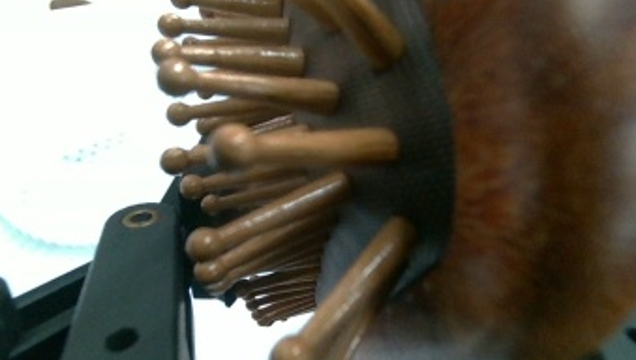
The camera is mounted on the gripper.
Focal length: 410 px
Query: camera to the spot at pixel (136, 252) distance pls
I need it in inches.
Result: 2.8
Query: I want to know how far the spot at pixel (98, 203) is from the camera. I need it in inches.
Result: 10.5
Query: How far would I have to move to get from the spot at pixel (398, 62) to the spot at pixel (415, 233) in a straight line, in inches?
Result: 1.0
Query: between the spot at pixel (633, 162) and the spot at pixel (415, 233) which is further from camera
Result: spot at pixel (415, 233)
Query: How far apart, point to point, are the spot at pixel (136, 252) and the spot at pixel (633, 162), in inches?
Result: 2.9
